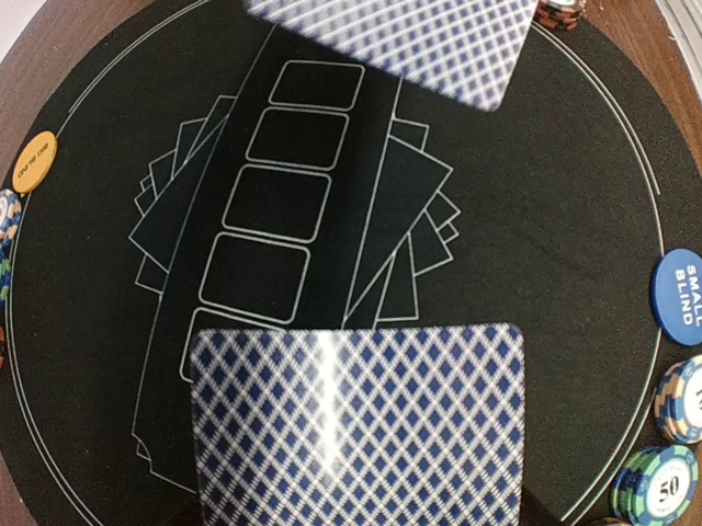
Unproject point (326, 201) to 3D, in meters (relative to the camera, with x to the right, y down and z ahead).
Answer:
(-0.015, -0.032, 0.159)

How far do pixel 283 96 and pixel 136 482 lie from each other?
0.208 m

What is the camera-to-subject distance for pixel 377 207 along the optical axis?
157mm

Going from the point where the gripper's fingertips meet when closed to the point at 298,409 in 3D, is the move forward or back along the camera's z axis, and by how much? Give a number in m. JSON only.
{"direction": "back", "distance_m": 0.033}

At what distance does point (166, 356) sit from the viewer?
0.148 metres

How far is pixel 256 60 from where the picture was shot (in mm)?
185

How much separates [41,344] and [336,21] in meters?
0.219

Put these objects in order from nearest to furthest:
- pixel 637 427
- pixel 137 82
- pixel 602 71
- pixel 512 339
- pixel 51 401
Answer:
1. pixel 512 339
2. pixel 637 427
3. pixel 51 401
4. pixel 602 71
5. pixel 137 82

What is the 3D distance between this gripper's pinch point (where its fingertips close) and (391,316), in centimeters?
6.5

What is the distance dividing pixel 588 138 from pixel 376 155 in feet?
0.369

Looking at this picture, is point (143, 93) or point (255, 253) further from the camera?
point (143, 93)

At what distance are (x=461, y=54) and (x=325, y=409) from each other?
0.256 feet

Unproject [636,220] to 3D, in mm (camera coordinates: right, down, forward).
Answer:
(136, -26, 147)

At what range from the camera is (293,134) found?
0.556 feet

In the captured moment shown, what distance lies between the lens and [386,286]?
0.487ft

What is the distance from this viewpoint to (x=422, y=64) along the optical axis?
7.1 cm

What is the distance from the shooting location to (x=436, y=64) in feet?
0.233

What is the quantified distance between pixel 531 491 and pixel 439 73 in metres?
0.153

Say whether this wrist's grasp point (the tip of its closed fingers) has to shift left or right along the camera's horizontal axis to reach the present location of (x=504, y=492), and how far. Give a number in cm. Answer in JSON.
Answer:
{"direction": "right", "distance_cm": 2.5}

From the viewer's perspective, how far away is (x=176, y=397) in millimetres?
143

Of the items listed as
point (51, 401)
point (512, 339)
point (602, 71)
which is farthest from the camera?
point (602, 71)

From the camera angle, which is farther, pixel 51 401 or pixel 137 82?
pixel 137 82

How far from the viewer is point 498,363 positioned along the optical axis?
6.1 centimetres

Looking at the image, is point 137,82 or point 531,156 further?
point 137,82

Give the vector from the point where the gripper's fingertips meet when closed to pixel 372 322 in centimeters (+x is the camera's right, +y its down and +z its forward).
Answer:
(0.3, -3.4, 5.2)

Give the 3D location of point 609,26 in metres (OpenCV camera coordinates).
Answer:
(0.179, -0.178, 0.183)

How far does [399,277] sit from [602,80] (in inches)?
6.91
